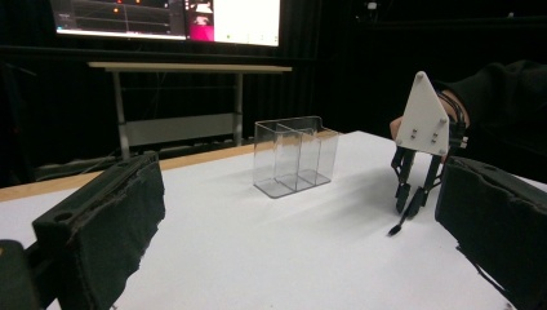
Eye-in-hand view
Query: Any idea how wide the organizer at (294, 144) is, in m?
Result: 0.132 m.
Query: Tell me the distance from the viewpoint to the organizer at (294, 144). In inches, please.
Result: 15.6 in.
